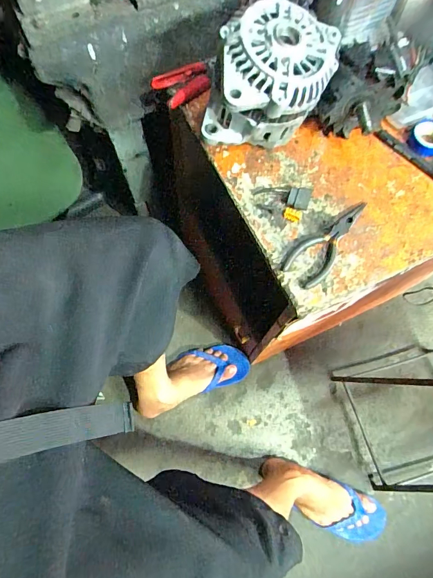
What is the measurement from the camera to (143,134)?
71.0 cm

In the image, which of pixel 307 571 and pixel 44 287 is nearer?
pixel 44 287

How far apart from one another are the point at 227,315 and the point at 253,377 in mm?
172

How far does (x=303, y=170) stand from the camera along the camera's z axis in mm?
546

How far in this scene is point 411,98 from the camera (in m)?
0.57

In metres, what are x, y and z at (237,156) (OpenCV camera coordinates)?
(0.029, -0.193, 0.555)

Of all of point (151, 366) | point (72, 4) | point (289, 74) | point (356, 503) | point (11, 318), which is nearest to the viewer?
point (11, 318)

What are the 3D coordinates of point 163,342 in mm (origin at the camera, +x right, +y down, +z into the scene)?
(-96, 97, 653)

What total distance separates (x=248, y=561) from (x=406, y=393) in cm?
71.3

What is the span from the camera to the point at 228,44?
1.448 ft

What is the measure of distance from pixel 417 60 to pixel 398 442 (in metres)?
0.78

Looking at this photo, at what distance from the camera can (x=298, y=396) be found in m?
0.92

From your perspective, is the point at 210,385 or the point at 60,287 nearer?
the point at 60,287

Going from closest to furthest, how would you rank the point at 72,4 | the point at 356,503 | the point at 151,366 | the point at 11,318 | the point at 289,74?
the point at 11,318, the point at 289,74, the point at 72,4, the point at 151,366, the point at 356,503

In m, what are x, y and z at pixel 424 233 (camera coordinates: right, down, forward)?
(0.279, -0.072, 0.517)

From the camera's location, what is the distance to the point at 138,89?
24.34 inches

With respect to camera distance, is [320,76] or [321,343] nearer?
[320,76]

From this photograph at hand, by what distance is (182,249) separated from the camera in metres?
0.59

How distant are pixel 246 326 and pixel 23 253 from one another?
0.65 meters

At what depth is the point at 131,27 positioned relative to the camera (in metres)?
0.54

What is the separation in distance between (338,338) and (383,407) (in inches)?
7.66

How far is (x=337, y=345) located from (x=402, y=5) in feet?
2.23

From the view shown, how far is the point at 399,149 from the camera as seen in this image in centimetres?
56.3
